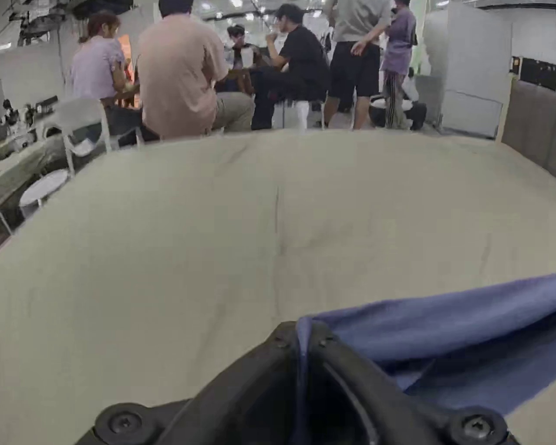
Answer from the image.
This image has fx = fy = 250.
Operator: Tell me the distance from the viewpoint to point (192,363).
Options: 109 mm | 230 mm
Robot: 230 mm
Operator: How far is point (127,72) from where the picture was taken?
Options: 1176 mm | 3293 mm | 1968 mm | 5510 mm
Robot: 1176 mm
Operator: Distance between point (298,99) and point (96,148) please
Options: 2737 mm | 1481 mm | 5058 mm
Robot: 1481 mm
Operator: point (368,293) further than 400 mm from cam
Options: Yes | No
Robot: No
